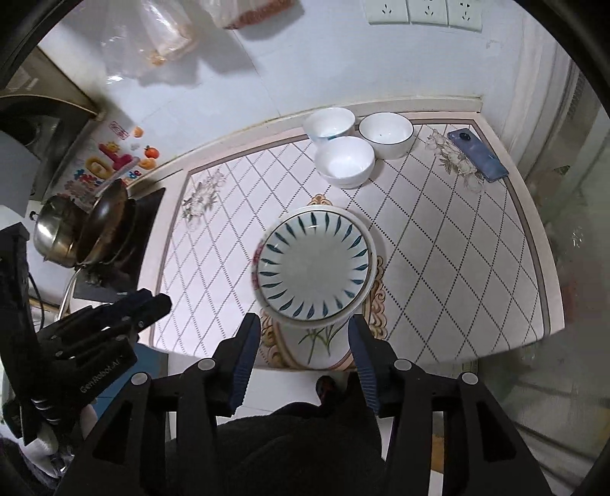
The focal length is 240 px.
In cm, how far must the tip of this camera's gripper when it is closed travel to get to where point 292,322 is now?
19.9

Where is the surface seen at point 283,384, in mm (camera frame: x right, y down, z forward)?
(-103, 616, 1054)

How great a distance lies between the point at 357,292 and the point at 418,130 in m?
0.397

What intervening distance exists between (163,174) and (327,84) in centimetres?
58.7

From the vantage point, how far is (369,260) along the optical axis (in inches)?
12.51

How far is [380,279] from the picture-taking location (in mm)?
347

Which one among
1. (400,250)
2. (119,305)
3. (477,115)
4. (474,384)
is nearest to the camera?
(474,384)

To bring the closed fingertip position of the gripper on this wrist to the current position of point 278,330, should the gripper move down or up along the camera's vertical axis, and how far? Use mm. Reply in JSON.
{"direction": "down", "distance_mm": 78}

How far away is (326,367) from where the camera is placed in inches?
12.76

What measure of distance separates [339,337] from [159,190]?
2.307ft

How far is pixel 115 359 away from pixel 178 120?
24.70 inches

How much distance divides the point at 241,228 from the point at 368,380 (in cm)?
43.2

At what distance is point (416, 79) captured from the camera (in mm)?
371

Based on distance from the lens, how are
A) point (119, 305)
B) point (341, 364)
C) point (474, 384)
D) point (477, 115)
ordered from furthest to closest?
point (477, 115) → point (341, 364) → point (119, 305) → point (474, 384)

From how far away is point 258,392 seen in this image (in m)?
1.073

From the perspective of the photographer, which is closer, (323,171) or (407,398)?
(407,398)

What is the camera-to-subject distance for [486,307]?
0.902 feet

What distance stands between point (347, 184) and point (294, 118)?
0.267m

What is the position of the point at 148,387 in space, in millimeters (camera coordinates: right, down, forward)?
(-54, 44, 60)

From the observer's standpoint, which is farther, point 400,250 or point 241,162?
point 241,162

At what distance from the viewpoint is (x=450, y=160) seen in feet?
1.238

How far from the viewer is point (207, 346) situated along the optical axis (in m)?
0.397

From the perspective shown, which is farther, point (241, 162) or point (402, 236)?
point (241, 162)

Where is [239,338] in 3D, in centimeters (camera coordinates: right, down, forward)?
(-2.8, 3.5, 9.6)

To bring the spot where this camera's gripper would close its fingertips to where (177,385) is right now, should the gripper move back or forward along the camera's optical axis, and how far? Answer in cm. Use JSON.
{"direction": "back", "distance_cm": 6.3}

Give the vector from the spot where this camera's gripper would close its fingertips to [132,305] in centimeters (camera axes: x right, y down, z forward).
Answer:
(-14.3, 0.1, 2.7)

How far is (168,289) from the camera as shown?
48.1cm
